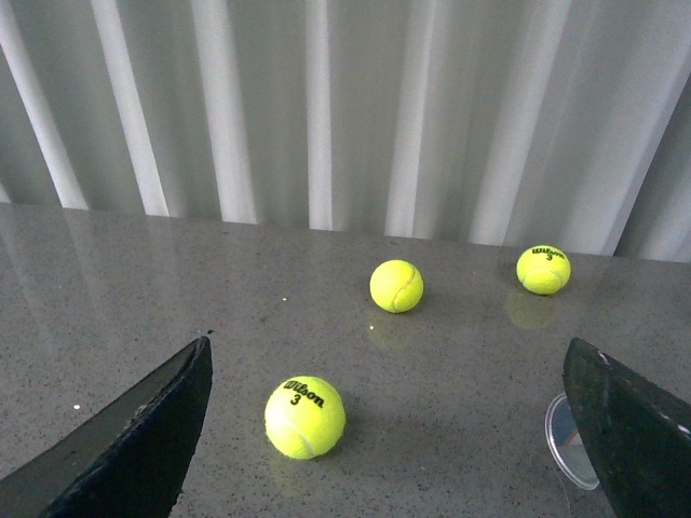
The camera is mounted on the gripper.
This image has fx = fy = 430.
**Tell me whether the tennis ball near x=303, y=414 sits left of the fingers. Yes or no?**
Yes

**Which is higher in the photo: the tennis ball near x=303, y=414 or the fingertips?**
The fingertips

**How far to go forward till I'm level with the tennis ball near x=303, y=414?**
About 164 mm

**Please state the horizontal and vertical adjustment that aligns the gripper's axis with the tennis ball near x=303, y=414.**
Left 42 mm; down 209 mm

